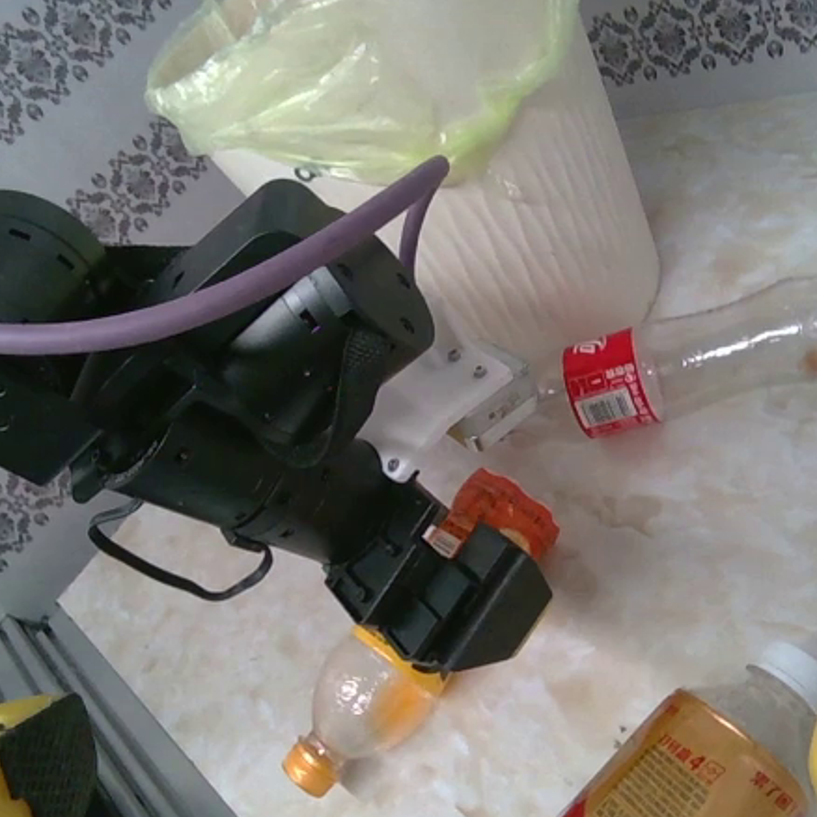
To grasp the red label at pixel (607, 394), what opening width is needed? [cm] I'd put it at 4.4cm.
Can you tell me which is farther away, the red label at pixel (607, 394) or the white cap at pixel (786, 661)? The red label is more distant.
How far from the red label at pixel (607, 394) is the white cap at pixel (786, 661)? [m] Around 0.193m.
